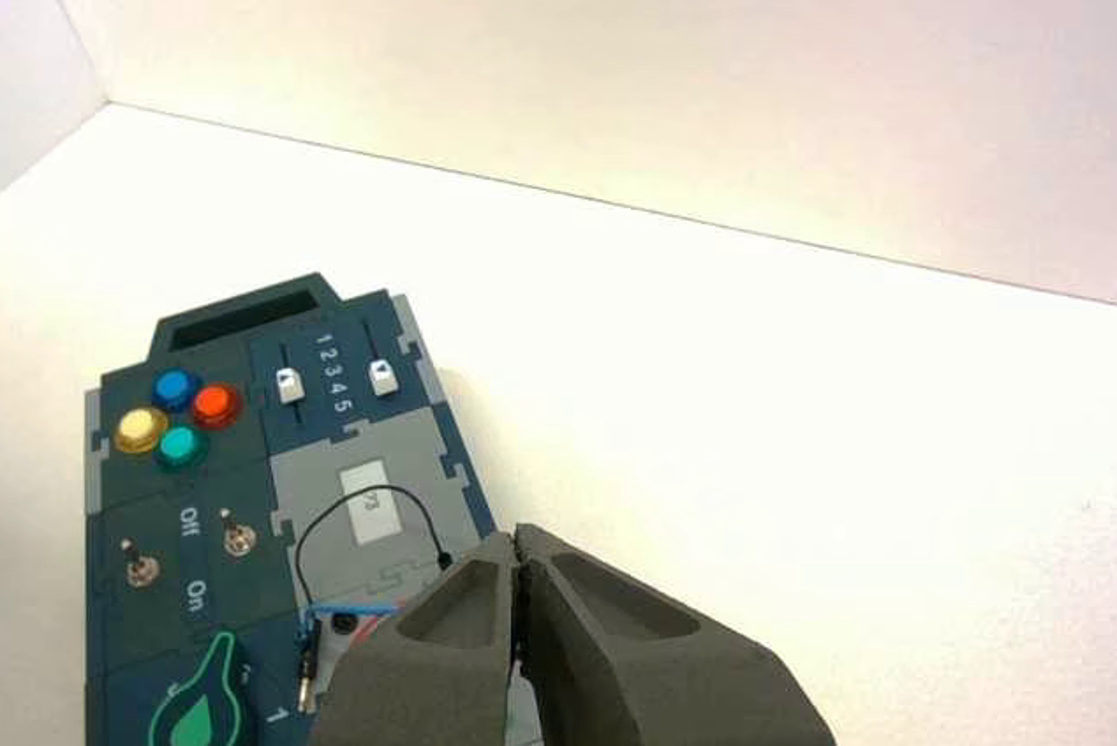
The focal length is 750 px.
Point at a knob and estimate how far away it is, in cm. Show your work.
Position in the image: (203, 732)
Edge pixels: (154, 719), (246, 702)
Span in pixels = sqrt((246 - 154)^2 + (719 - 702)^2) = 94 px
Actual span ≈ 4.2 cm
Depth = focal length * actual span / span in pixels = 750 * 4.2 / 94 = 33.5 cm
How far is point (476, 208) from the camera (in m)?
0.68
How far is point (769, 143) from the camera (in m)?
0.56
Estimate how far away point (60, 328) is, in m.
0.65
